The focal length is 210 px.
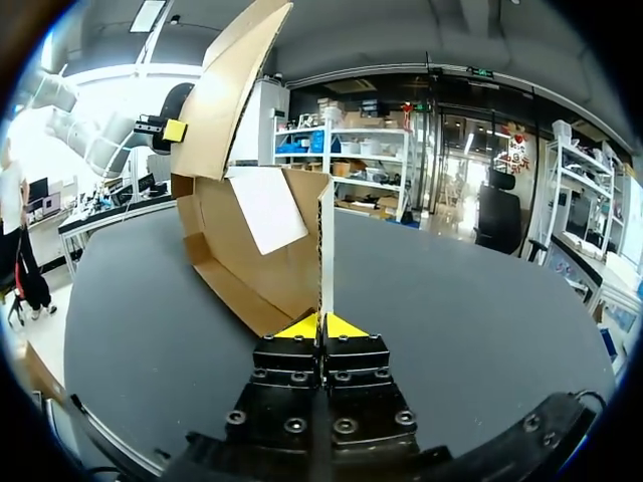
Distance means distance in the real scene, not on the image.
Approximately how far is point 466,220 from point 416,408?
4434 mm

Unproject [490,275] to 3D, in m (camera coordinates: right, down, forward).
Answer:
(0.292, 0.060, 0.281)

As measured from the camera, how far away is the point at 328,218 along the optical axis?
96 millimetres

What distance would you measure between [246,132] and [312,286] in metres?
4.018

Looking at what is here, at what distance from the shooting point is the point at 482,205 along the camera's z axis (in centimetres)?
125.2

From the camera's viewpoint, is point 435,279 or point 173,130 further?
point 435,279

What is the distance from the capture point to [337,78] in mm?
2881

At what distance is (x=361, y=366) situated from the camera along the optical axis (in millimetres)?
74

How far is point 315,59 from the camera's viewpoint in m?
2.464

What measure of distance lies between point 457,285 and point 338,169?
2894 millimetres

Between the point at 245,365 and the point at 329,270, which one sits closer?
the point at 329,270

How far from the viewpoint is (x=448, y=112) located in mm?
3183

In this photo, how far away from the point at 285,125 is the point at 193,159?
12.434ft

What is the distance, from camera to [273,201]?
0.108 meters

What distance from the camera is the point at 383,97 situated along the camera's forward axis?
3334 millimetres

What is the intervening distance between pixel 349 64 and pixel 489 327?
3802mm

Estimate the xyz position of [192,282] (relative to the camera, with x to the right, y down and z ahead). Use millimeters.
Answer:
(-170, 53, 233)

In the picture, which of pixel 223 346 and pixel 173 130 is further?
pixel 173 130

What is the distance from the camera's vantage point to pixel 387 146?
250.2cm

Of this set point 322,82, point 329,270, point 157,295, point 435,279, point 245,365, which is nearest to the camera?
point 329,270

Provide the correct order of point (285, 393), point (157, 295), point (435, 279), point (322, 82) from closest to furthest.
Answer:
point (285, 393), point (157, 295), point (435, 279), point (322, 82)

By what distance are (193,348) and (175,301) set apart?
3.20 inches

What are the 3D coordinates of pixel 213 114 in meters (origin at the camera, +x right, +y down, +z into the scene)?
(-0.076, -0.088, 0.113)
